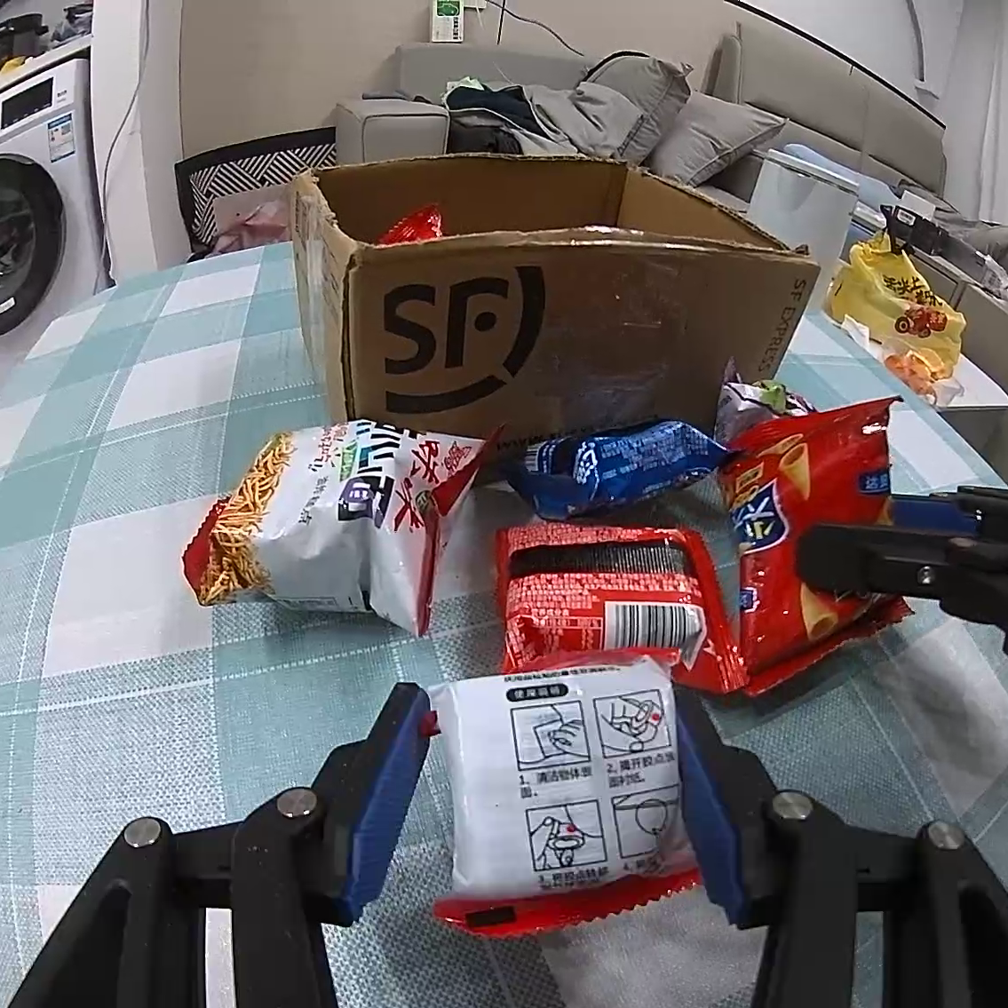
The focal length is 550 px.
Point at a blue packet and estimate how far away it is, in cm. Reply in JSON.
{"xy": [614, 463], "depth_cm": 18.2}
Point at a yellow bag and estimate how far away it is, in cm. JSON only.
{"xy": [898, 303], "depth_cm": 66.5}
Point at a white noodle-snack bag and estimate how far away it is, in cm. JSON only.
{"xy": [329, 534], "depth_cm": 14.6}
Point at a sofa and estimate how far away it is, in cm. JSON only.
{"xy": [391, 130], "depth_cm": 87.3}
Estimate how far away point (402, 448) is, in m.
0.165
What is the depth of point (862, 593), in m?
0.139
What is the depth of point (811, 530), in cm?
15.0
